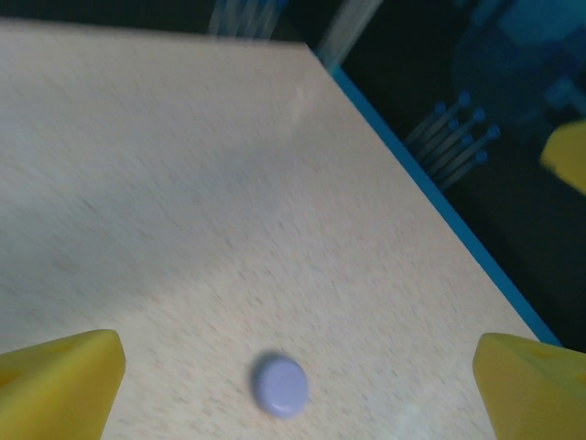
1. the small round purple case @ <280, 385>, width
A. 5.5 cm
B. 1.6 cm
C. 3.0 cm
A
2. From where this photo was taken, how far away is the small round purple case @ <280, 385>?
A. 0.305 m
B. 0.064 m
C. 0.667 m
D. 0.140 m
A
